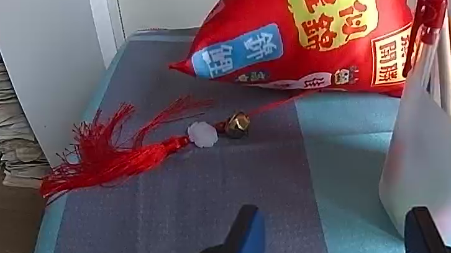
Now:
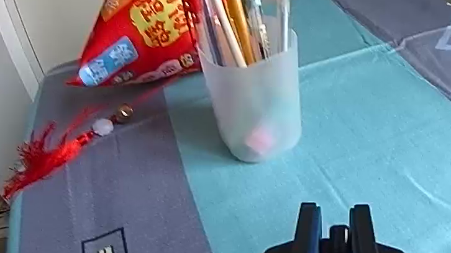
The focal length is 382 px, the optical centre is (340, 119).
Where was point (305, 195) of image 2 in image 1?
out of view
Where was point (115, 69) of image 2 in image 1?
[244, 64]
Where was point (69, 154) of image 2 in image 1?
[148, 163]
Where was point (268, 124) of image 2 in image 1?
out of view
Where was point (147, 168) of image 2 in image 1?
[267, 219]
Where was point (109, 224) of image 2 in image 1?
out of view
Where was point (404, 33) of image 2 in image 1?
out of view
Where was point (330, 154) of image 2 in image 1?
out of view
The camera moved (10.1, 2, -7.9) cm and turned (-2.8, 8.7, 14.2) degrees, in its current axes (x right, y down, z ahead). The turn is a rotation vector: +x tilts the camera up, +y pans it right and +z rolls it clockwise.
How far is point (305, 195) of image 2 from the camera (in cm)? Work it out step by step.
Match in image 1: out of view, so can't triangulate
Depth by eye ≈ 27.9 cm
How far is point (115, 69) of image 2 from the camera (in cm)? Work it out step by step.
Match in image 1: (244, 64)
Lens distortion: too large to triangulate
Depth by eye ≈ 30.2 cm
